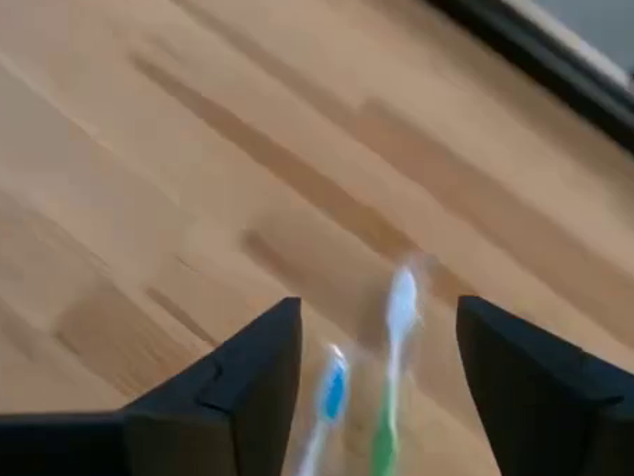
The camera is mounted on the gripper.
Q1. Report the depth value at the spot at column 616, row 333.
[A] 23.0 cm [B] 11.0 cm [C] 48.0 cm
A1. A

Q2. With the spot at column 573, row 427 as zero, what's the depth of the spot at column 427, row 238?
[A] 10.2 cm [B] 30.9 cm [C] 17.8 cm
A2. C

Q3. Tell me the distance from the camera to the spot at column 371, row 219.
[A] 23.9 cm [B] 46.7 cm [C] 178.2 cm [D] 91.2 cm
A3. A

